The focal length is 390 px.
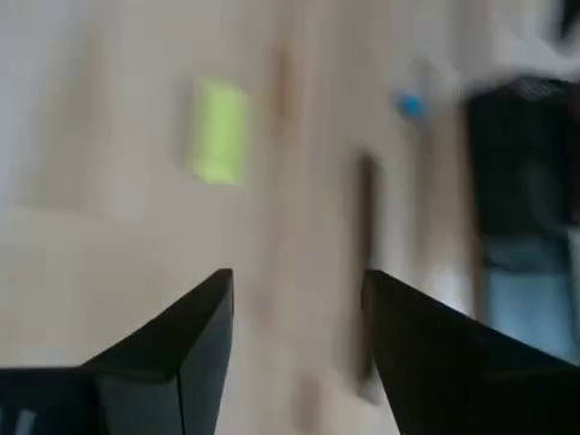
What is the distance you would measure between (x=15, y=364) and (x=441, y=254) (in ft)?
0.78

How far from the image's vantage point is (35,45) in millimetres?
165

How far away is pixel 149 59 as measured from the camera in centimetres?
18.6

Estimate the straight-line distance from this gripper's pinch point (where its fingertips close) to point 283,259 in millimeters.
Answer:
100

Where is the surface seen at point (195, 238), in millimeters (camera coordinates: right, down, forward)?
(-47, 10, 189)

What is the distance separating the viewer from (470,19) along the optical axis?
0.29 meters

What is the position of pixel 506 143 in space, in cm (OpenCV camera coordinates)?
(14.4, -5.0, 26.7)

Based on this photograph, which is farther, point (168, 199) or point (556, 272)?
point (556, 272)

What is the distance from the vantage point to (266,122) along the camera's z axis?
21.1 centimetres

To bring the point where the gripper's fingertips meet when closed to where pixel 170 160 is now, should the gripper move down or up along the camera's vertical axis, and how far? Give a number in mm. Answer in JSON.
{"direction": "up", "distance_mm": 47}

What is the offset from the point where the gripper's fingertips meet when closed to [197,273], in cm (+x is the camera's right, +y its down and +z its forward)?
(-4.9, 0.9, 7.9)

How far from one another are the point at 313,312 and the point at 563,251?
0.22m

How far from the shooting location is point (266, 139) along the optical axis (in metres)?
0.21

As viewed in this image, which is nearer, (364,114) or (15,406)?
(15,406)

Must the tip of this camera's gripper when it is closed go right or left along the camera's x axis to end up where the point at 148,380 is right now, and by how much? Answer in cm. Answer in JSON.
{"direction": "left", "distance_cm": 2.1}

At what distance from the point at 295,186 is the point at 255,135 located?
0.04m

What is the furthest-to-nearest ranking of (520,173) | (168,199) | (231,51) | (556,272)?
(556,272) > (520,173) > (231,51) > (168,199)

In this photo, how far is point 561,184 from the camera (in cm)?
29.0

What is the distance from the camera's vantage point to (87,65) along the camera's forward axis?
0.17 metres

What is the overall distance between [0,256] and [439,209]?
243mm

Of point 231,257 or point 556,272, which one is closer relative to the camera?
point 231,257

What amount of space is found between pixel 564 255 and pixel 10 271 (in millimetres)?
361

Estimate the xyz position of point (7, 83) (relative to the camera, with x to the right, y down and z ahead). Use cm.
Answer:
(-12.2, -5.8, 15.9)

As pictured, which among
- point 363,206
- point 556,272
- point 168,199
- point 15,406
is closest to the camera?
point 15,406

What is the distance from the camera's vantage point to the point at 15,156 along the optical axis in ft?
0.52

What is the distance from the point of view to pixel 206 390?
0.241 ft

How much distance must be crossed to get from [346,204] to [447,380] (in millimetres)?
167
